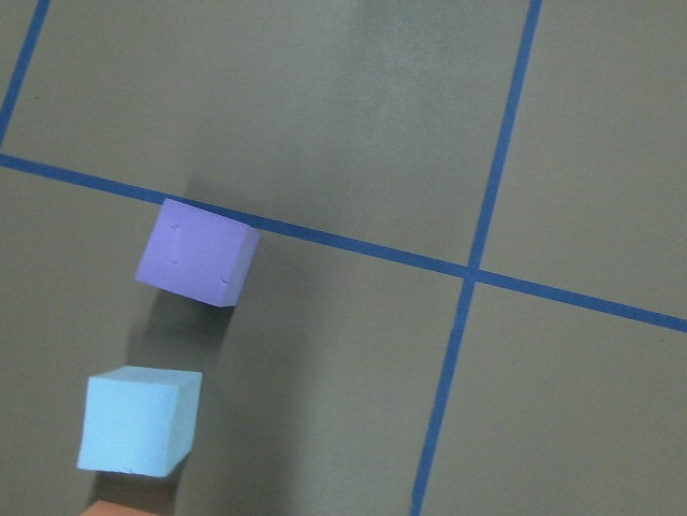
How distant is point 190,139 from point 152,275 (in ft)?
0.426

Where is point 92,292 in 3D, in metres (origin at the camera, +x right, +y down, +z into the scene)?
(-0.198, 0.028, 0.396)

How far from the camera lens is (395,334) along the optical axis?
1.322 ft

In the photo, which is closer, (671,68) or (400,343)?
(400,343)

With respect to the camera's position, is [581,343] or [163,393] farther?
[581,343]

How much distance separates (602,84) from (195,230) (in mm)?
362

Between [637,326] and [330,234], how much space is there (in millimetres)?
266

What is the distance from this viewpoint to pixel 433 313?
15.97 inches

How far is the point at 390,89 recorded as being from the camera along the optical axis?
1.380ft

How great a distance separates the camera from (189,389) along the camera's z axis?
36.1 centimetres

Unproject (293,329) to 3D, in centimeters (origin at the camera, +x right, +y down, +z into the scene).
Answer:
(-3.9, 5.8, 40.0)

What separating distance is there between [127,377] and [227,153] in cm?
19.0

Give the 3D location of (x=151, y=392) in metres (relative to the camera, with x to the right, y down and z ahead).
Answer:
(-0.124, 0.088, 0.324)

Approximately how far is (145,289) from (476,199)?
0.918 feet

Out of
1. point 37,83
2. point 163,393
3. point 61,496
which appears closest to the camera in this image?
point 163,393

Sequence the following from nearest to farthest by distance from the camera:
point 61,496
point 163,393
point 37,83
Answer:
point 163,393 < point 61,496 < point 37,83

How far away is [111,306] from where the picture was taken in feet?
1.298

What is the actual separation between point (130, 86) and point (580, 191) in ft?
1.266

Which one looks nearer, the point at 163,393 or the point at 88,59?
the point at 163,393

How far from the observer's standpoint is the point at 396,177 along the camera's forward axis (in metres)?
0.414

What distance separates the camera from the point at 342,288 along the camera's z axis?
15.93 inches

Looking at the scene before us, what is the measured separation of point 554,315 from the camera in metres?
0.410

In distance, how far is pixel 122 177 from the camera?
15.92 inches
